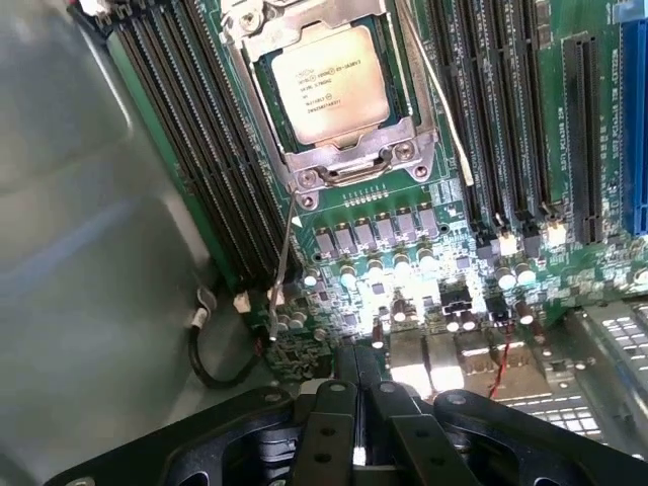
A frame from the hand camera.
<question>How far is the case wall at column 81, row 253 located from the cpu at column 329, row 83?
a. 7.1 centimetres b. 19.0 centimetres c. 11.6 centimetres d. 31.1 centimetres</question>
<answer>c.</answer>
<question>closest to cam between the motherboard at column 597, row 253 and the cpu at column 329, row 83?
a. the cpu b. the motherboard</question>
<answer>a.</answer>
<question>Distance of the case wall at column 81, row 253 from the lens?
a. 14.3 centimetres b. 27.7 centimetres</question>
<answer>a.</answer>
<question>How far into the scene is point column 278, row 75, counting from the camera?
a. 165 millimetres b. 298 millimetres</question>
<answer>a.</answer>
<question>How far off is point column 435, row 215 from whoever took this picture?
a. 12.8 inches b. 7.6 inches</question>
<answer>b.</answer>
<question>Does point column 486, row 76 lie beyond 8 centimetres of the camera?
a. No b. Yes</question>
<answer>b.</answer>
